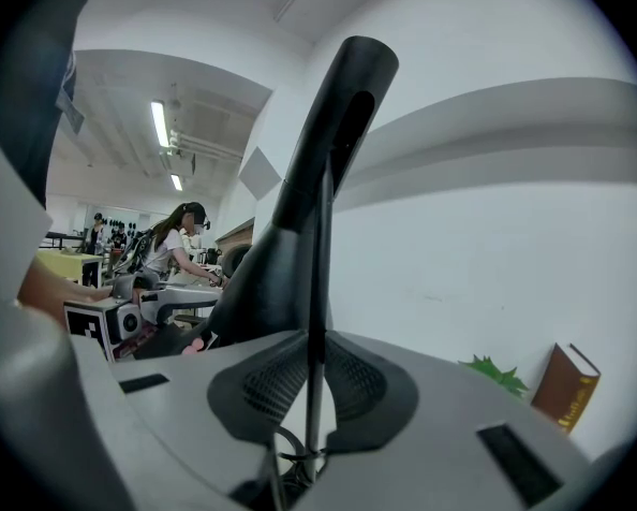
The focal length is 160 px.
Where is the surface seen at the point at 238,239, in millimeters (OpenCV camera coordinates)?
(-1147, -219, 2176)

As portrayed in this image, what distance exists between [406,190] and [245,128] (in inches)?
111.06

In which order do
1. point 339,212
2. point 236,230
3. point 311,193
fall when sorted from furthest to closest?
point 236,230
point 339,212
point 311,193

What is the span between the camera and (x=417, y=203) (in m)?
0.41

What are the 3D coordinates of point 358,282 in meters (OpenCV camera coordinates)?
(0.140, 0.095, 0.552)

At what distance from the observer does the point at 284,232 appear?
12.5 cm

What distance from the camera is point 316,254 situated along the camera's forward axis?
0.11 m

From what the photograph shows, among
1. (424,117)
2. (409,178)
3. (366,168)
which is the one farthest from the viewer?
(366,168)

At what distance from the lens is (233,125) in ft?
6.35

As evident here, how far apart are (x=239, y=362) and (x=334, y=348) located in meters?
0.06

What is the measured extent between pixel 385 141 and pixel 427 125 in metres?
0.13

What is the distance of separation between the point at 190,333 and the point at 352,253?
0.53 meters

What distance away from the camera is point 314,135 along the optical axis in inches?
3.93

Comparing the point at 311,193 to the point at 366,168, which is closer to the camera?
the point at 311,193

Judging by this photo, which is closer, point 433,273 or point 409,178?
point 433,273

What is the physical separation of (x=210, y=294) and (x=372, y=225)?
0.50m

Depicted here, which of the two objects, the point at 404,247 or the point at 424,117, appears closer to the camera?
the point at 424,117

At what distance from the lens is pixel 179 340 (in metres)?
0.13

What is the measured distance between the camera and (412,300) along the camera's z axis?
0.40 m

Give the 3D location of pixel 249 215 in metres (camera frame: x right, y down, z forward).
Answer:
(-0.626, -0.363, 1.373)

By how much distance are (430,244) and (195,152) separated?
11.897 ft

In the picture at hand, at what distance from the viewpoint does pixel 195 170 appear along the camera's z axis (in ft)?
9.77

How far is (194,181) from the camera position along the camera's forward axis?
3.48 m
